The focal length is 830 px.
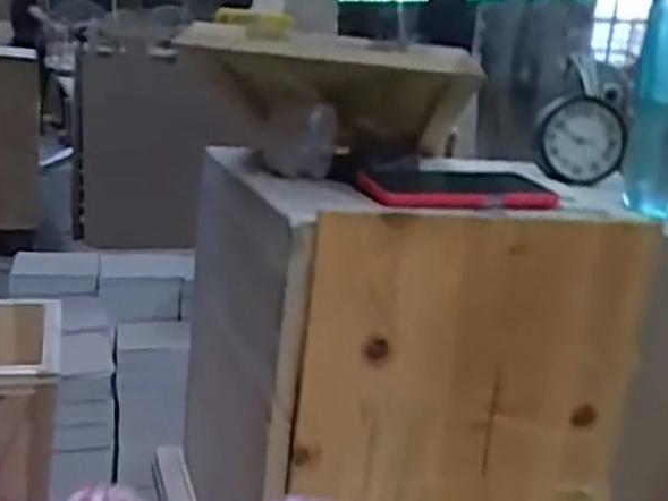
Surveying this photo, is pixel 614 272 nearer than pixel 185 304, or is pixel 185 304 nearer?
pixel 614 272

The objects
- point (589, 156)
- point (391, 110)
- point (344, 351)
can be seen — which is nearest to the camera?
point (344, 351)

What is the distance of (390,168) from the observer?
74.6cm

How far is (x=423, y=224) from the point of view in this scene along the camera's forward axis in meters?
0.585

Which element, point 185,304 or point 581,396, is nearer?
point 581,396

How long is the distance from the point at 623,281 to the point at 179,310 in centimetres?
157.4

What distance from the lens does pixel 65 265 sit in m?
2.001

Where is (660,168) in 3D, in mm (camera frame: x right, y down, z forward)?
(284, -71, 727)

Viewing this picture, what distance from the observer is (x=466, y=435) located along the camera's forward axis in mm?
660

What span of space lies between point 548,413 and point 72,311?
1381 millimetres

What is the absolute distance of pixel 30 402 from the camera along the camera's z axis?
34.98 inches

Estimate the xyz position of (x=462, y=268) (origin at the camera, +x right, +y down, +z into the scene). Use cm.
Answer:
(9.3, 1.3, 60.7)

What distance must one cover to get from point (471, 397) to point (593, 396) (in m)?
0.111

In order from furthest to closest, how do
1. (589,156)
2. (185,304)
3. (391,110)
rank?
(185,304) → (589,156) → (391,110)

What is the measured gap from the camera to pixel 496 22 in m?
1.597

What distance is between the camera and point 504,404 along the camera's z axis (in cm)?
65.6

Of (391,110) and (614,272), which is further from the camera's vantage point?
(391,110)

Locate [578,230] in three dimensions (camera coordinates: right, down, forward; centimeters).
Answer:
(18.4, -1.5, 62.9)

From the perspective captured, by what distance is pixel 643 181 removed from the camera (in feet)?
2.416

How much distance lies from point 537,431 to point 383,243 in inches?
8.84

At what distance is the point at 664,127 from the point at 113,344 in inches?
55.50

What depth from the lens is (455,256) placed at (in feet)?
1.975

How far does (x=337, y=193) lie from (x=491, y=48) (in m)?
1.060
